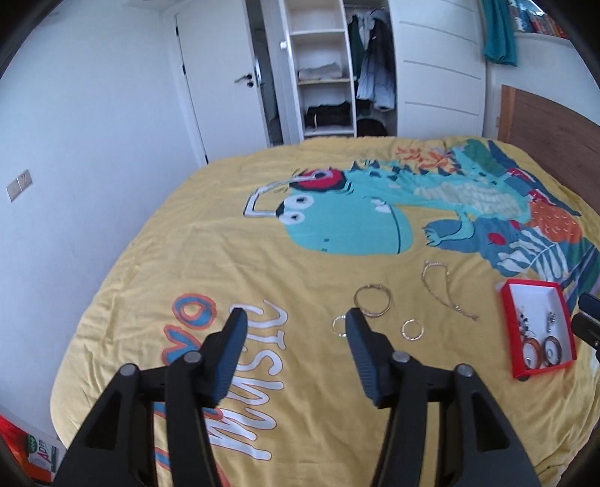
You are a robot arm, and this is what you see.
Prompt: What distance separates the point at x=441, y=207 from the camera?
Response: 0.573m.

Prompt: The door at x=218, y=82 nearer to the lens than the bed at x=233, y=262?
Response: No.

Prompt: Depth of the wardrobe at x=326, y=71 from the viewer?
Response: 1.208m.

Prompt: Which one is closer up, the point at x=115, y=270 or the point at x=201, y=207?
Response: The point at x=115, y=270.

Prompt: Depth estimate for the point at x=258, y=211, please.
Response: 0.670m.

